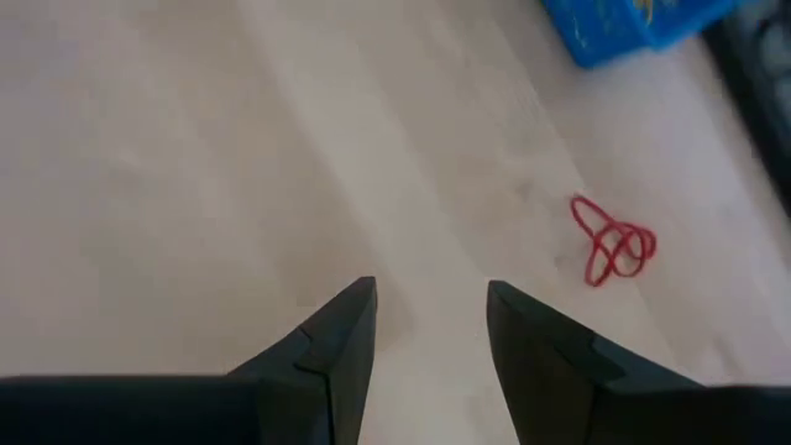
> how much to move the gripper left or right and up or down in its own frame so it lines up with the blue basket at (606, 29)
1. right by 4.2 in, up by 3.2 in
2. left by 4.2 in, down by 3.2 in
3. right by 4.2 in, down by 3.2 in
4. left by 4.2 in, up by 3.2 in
1. right by 4.2 in, up by 3.2 in
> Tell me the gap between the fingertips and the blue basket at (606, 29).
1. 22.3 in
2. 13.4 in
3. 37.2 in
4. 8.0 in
4. 8.0 in
